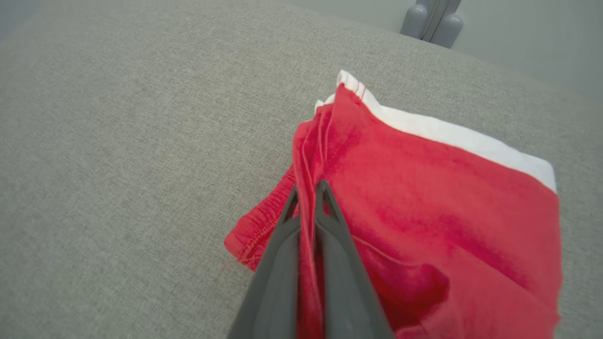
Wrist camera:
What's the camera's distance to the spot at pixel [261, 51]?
Estimated at 22.4 centimeters.
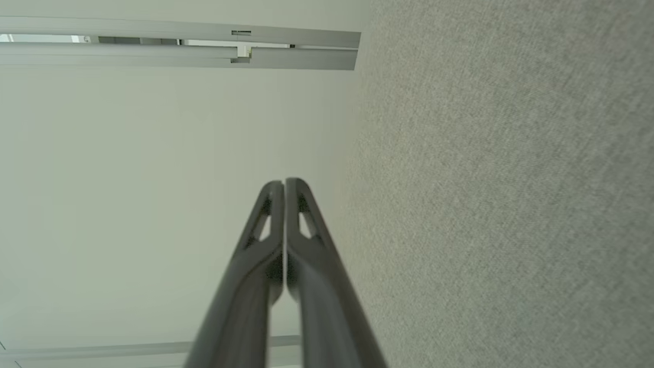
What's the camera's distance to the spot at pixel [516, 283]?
Estimated at 18.7 centimeters.
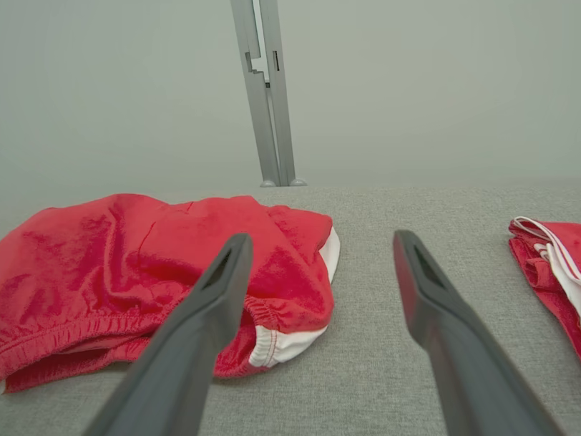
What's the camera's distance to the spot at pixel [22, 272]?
Estimated at 24.7 centimeters.
